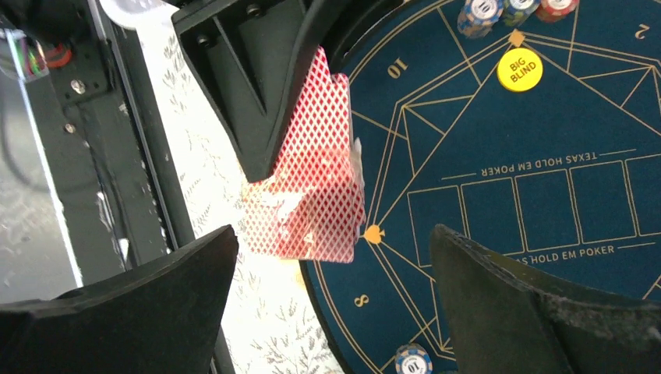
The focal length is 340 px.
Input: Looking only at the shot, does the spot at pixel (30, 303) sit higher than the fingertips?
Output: No.
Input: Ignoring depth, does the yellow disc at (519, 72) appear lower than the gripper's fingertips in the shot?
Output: No.
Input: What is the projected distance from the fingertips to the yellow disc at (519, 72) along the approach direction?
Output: 276 mm from the fingertips.
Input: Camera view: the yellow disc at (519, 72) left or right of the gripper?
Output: I'm going with right.
